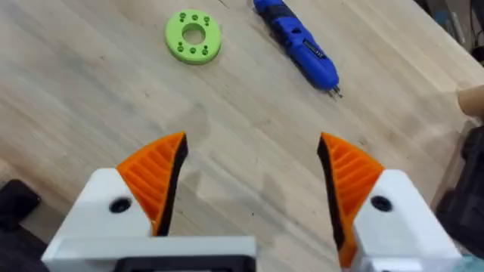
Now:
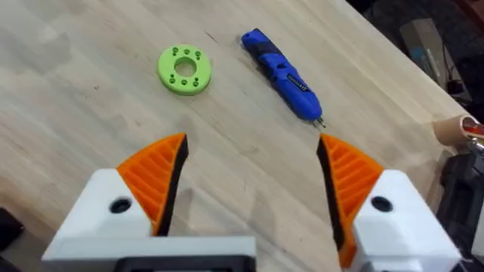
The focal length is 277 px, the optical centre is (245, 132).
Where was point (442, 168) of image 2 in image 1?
[464, 140]
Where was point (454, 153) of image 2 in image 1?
[479, 124]
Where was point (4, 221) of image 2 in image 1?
[20, 192]
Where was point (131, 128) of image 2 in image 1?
[140, 100]
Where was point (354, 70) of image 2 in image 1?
[374, 35]
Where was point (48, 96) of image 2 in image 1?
[54, 67]
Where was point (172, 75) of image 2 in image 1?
[180, 43]
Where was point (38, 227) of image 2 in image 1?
[54, 198]
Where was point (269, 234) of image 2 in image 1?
[282, 206]
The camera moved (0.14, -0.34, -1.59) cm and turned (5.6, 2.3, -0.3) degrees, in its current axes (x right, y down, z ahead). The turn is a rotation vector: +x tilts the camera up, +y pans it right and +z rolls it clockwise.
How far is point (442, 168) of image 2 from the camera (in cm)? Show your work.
Same point in image 1: (464, 140)
Lens distortion: small
Without the rotation = (464, 140) rotated by (-5.6, -2.3, 0.3) degrees = (448, 168)
Parallax in x = 448 - 442 = 6 px, too small to triangulate
Depth ≈ 59.2 cm
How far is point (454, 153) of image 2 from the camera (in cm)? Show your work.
Same point in image 1: (479, 124)
Lens distortion: small
Without the rotation = (479, 124) rotated by (-5.6, -2.3, 0.3) degrees = (461, 152)
Parallax in x = 461 - 454 = 7 px, too small to triangulate
Depth ≈ 61.2 cm
